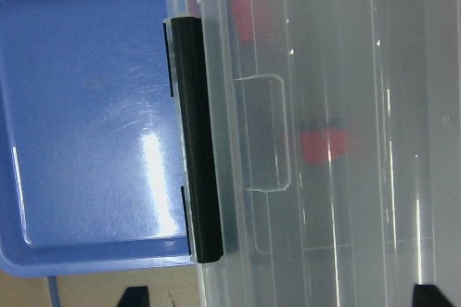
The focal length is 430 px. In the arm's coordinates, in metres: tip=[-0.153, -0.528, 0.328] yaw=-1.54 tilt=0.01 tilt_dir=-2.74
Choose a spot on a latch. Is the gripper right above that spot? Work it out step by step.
Latch: pixel (198, 144)
Where the gripper would land: (260, 154)
Offset right in the picture ≈ -0.049 m
Offset up in the picture ≈ 0.035 m
Picture right, in the arm's axes = (cos(yaw), sin(yaw)) = (cos(-1.54), sin(-1.54)) = (0.031, -1.000)
Picture up, in the arm's axes = (-sin(yaw), cos(yaw)) = (1.000, 0.031)
Move = offset right · picture right + offset up · picture up = -0.049 · (0.031, -1.000) + 0.035 · (1.000, 0.031) = (0.033, 0.050) m
Target = tip + move = (-0.153, -0.528) + (0.033, 0.050) = (-0.120, -0.478) m
Length of the move = √(0.033² + 0.050²) = 0.060 m
Lined up (within 0.02 m)? 0.060 ≥ 0.02, so no
